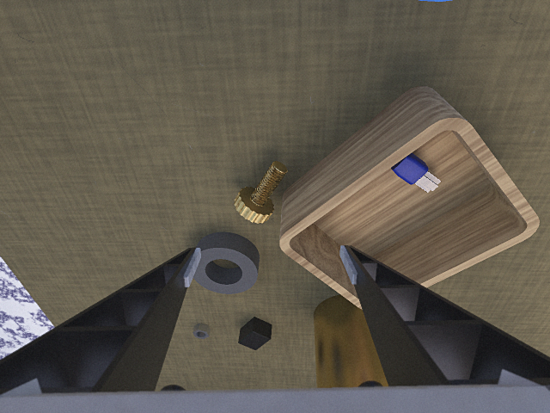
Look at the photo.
Between the plug @ <416, 173> and the nut @ <201, 330>, the more distant from the lens is the nut.
The range from the camera to the tray @ <400, 208> is 0.25 meters.
As the crow flies, the bolt @ <257, 199> to the nut @ <201, 330> is 0.20 meters.
